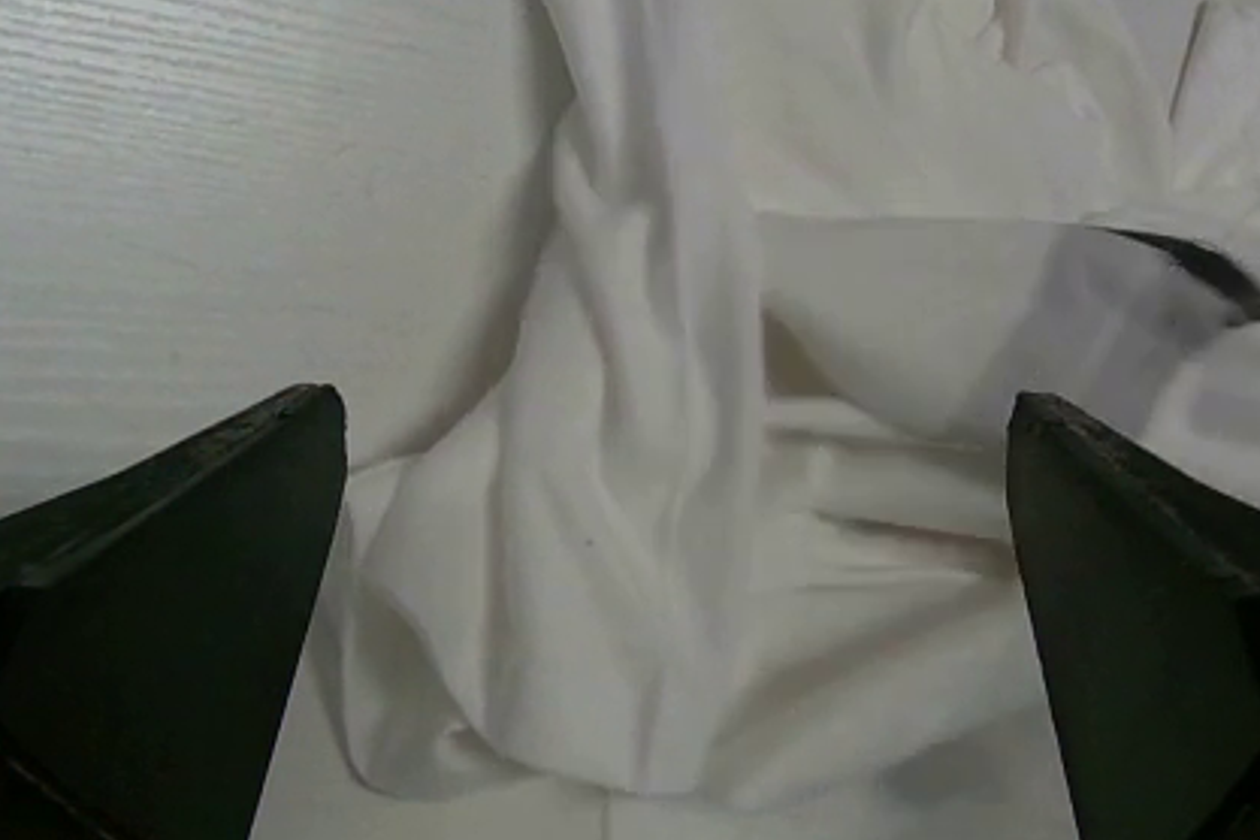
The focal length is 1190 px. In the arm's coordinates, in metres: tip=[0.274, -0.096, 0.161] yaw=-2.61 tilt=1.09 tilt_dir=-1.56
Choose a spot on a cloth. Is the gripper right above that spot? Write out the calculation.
Cloth: at (705, 560)
Going straight down, the gripper lands at: (223, 355)
Offset right in the picture ≈ 0.099 m
Offset up in the picture ≈ -0.052 m
Picture right, in the arm's axes = (cos(yaw), sin(yaw)) = (cos(-2.61), sin(-2.61)) = (-0.862, -0.507)
Picture up, in the arm's axes = (-sin(yaw), cos(yaw)) = (0.507, -0.862)
Move = offset right · picture right + offset up · picture up = 0.099 · (-0.862, -0.507) + (-0.052) · (0.507, -0.862) = (-0.112, -0.005) m
New position = tip + move = (0.274, -0.096) + (-0.112, -0.005) = (0.162, -0.101) m
Length of the move = √((-0.112)² + (-0.005)²) = 0.112 m
Lined up (within 0.02 m)? 0.112 ≥ 0.02, so no
